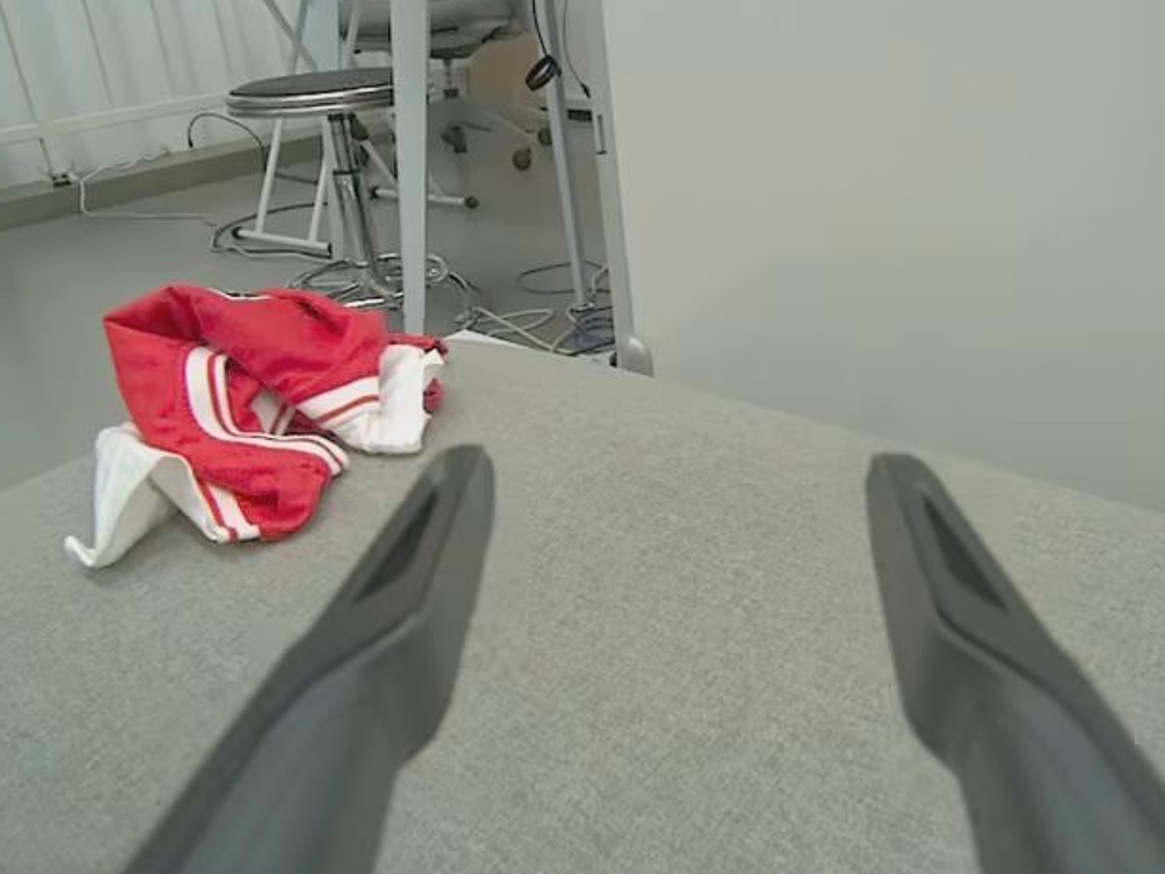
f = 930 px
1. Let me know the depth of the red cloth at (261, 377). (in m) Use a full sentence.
Looking through the camera, the red cloth at (261, 377) is about 0.481 m away.
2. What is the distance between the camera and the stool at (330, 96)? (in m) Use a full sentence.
The depth of the stool at (330, 96) is 1.390 m.
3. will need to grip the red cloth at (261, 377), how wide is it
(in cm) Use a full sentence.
Edge to edge, the red cloth at (261, 377) spans 14.2 cm.
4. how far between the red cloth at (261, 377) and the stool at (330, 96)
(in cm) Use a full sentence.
The straight-line distance between the red cloth at (261, 377) and the stool at (330, 96) is 104.5 cm.
